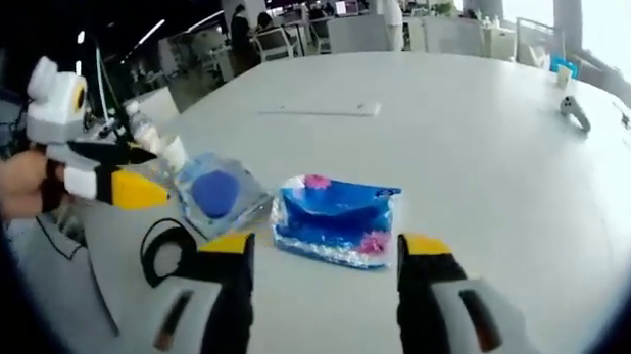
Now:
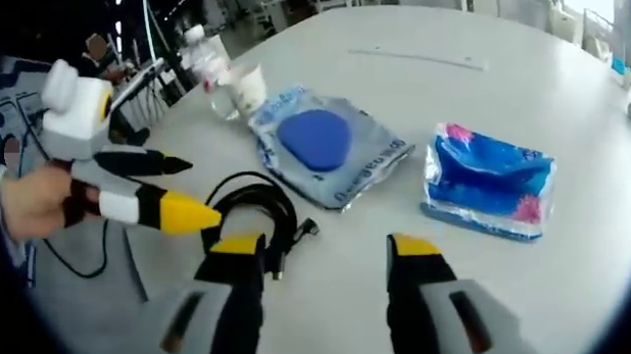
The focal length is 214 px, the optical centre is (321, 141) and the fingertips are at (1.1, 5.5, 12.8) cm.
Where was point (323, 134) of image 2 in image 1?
[218, 189]
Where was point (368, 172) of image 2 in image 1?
[237, 218]
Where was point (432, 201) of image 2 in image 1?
[282, 238]
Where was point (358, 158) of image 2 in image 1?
[238, 207]
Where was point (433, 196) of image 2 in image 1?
[282, 234]
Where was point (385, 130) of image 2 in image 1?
[258, 185]
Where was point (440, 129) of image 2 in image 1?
[295, 181]
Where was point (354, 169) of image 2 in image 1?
[233, 216]
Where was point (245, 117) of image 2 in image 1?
[172, 176]
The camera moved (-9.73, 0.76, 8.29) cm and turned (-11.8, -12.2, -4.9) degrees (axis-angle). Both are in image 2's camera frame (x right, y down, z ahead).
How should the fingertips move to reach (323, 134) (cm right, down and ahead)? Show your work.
In image 1: (218, 189)
Lens distortion: too large to triangulate
Depth ~ 25.1 cm
Right of the camera = (x - centre x) * depth / focal length = (323 - 321) * 25.1 / 214 = 0.2 cm
Down from the camera = (y - centre y) * depth / focal length = (134 - 141) * 25.1 / 214 = -0.8 cm
Offset = (right, down, depth) - fingertips = (0.2, -0.8, 25.1) - (1.1, 5.5, 12.8) = (-0.9, -6.3, 12.3) cm
Between the fingers? no
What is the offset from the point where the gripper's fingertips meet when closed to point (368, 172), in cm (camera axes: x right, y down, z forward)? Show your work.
In image 1: (237, 218)
Lens distortion: too large to triangulate
Depth ~ 18.6 cm
Right of the camera = (x - centre x) * depth / focal length = (368 - 321) * 18.6 / 214 = 4.1 cm
Down from the camera = (y - centre y) * depth / focal length = (172 - 141) * 18.6 / 214 = 2.7 cm
Offset = (right, down, depth) - fingertips = (4.1, 2.7, 18.6) - (1.1, 5.5, 12.8) = (3.0, -2.8, 5.8) cm
Between the fingers? no
